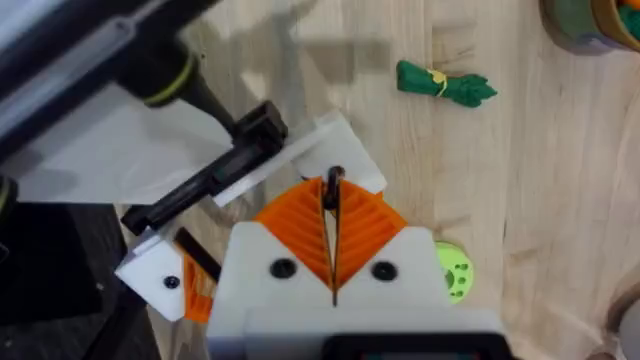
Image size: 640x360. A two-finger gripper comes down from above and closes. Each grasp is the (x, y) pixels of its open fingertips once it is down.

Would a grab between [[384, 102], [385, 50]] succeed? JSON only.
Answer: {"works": false, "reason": "misses"}

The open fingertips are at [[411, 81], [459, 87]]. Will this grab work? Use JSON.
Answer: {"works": false, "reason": "too_narrow"}

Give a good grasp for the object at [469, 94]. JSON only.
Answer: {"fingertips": [[433, 105], [445, 62]]}

